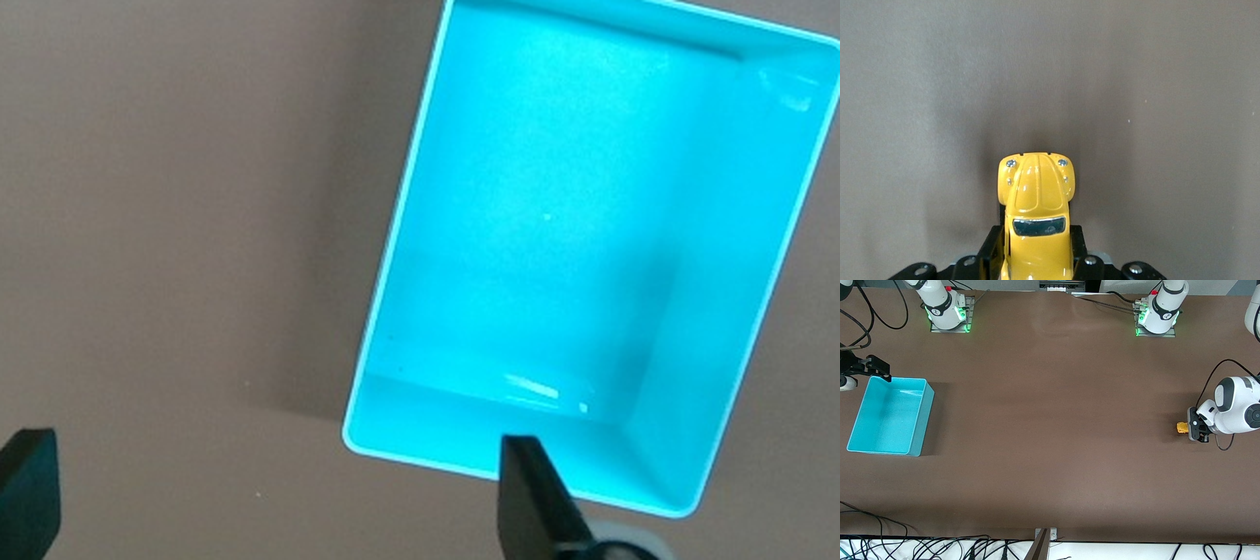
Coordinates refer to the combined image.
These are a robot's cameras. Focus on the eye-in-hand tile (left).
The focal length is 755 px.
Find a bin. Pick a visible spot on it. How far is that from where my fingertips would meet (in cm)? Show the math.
Where the fingertips would meet: pixel (285, 452), depth ≈ 16.4 cm
Bin: pixel (595, 212), depth ≈ 56.0 cm
Forward = object depth − fingertip depth = 56.0 − 16.4 = 39.6 cm
Right of the fingertips ≈ 20.5 cm
Down from the fingertips ≈ -3.4 cm
Total distance = √(forward² + right² + down²) = √(39.6² + 20.5² + (-3.4)²) = 44.7 cm
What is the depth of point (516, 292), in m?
0.572
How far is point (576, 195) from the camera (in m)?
0.558
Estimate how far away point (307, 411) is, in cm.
59.6
